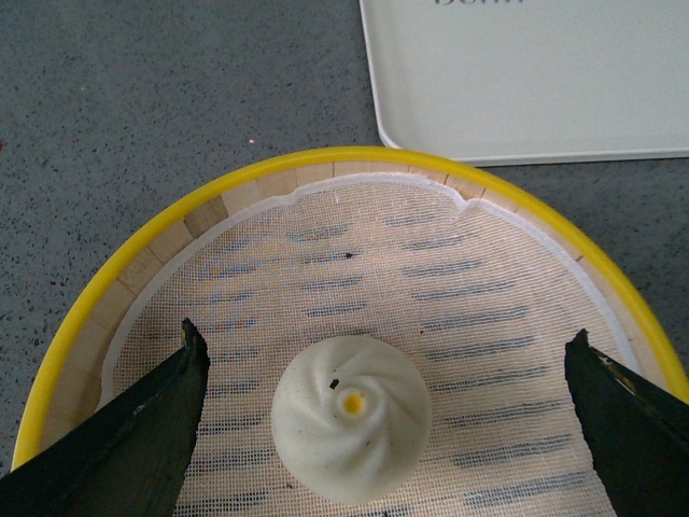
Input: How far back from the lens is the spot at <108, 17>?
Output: Approx. 347 millimeters
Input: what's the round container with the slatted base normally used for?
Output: It looks like a steamer basket, normally used for steaming food such as buns and dumplings.
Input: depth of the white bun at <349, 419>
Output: Approx. 136 millimeters
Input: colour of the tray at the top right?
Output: white
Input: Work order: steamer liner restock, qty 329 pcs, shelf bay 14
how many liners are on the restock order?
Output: 329 pcs
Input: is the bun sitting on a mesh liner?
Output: Yes, it's resting on a woven mesh liner.
